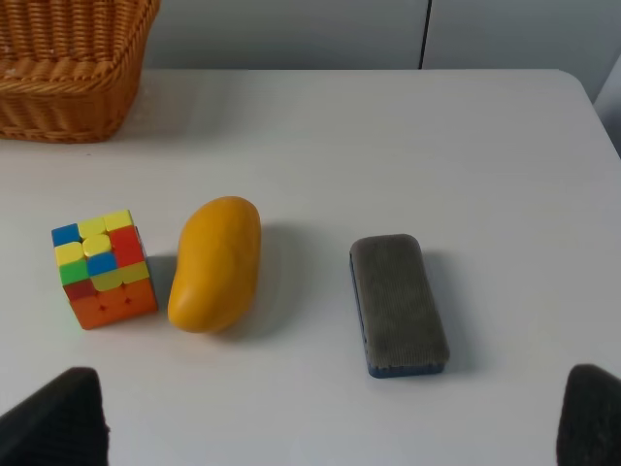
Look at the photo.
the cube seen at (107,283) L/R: left
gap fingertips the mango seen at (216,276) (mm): 285
